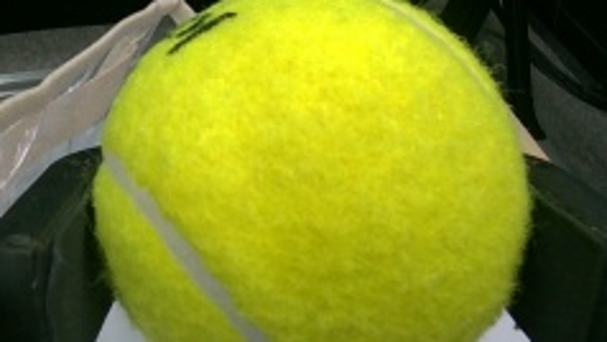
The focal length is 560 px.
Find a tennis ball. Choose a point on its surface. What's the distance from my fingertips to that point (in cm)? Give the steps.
Where the fingertips would meet: pixel (295, 182), depth ~ 11.2 cm
Tennis ball: pixel (314, 200), depth ~ 6.5 cm
Ahead = object depth - fingertip depth = 6.5 - 11.2 = -4.7 cm
Right of the fingertips ~ -0.1 cm
Down from the fingertips ~ -0.1 cm
Straight-line distance = sqrt(ahead**2 + right**2 + down**2) = sqrt((-4.7)**2 + (-0.1)**2 + (-0.1)**2) = 4.7 cm
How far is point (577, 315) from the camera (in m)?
0.07
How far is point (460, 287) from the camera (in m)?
0.07
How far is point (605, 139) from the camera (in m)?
1.40
